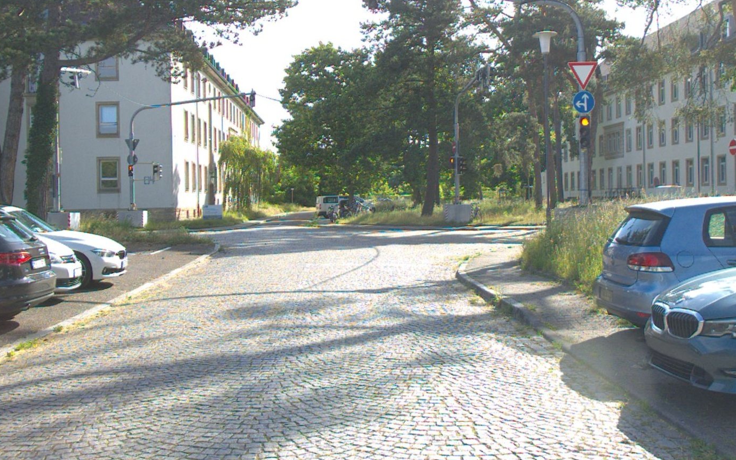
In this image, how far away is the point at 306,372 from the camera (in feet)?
25.3

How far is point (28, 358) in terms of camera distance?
9.23 m

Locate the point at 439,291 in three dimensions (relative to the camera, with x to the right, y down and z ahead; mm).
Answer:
(1212, 993, 14709)

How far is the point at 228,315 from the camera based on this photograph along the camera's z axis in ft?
38.3

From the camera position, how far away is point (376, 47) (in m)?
53.2

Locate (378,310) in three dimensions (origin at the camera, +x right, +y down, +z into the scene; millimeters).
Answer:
(150, 1067, 12036)

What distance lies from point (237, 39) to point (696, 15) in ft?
49.1

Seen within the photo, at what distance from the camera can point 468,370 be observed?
787 cm

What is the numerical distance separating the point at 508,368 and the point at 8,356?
5407mm

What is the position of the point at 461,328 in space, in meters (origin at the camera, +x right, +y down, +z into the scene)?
(1.12, 1.13, 10.43)

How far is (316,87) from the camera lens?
6513 centimetres

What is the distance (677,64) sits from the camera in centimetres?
2876

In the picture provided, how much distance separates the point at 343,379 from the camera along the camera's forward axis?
7605 millimetres

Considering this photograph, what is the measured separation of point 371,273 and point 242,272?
2.96m

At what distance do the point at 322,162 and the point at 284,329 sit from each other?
56.7 m

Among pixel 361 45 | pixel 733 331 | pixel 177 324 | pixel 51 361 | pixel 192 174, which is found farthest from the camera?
pixel 192 174

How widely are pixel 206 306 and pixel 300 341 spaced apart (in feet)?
12.3

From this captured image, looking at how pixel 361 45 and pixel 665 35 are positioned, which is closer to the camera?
pixel 665 35

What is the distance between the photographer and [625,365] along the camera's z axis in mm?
8138

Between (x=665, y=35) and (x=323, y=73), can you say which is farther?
(x=323, y=73)

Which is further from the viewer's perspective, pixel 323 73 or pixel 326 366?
pixel 323 73

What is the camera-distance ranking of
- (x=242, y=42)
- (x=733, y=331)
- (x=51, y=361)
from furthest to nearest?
(x=242, y=42) → (x=51, y=361) → (x=733, y=331)

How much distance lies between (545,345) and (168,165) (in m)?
49.3
